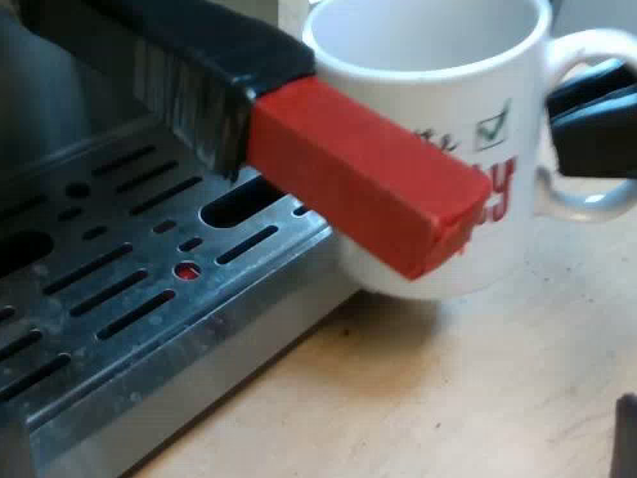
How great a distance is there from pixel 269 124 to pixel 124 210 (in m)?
0.198

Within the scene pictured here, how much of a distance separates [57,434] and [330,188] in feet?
0.502

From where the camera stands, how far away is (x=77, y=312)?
0.291 m

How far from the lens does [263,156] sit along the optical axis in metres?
0.158

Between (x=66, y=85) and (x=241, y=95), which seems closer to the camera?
(x=241, y=95)

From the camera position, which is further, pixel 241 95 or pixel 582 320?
pixel 582 320

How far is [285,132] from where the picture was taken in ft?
0.496

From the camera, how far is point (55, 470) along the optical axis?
24.9cm

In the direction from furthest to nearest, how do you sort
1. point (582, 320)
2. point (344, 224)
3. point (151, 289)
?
point (582, 320) > point (151, 289) > point (344, 224)

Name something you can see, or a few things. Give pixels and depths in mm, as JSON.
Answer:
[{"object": "wooden table", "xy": [400, 442], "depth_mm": 336}]

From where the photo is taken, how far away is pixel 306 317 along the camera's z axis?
34.4cm

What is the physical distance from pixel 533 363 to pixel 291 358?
0.120 meters

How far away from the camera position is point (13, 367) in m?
0.265

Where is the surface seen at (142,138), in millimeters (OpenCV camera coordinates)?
(-85, -48, 379)

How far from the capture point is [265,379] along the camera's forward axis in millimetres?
350

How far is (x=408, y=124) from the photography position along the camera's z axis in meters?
0.247

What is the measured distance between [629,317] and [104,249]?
276 millimetres

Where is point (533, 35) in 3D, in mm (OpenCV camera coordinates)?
(66, -62, 247)
